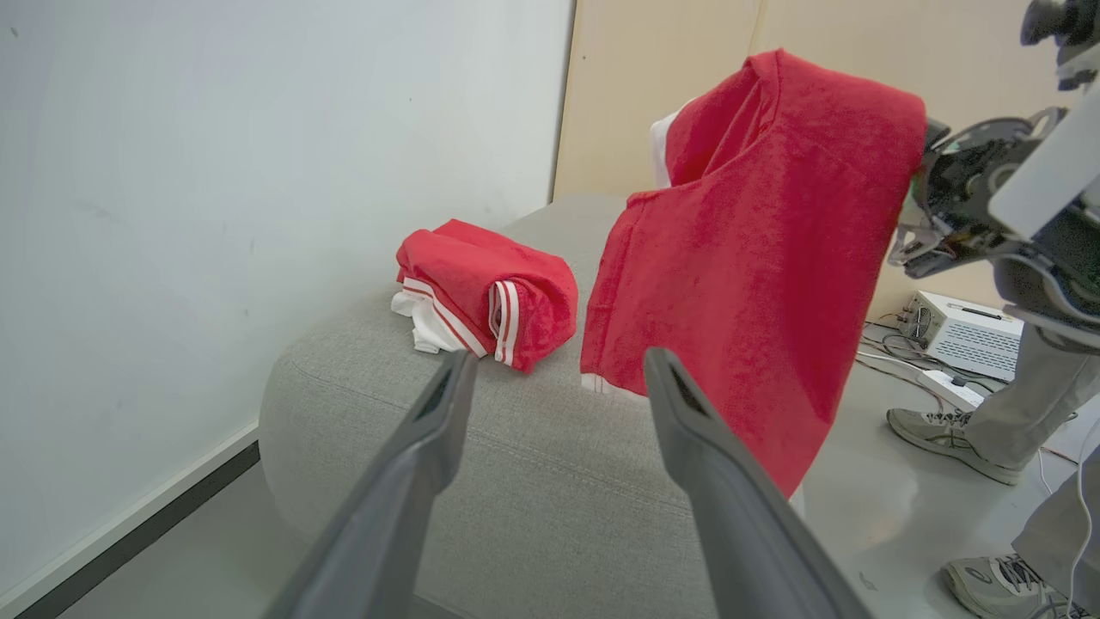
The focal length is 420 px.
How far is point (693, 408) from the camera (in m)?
0.087
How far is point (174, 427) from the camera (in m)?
0.542
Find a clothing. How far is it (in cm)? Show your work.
Pixel: (754, 242)
Endpoints: (620, 218), (869, 301)
Apparent size = sqrt((869 - 620)**2 + (301 - 218)**2) = 262 px
Actual size ~ 14.2 cm
Depth = focal length * actual size / apparent size = 420 * 14.2 / 262 = 22.8 cm
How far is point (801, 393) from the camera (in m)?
0.226
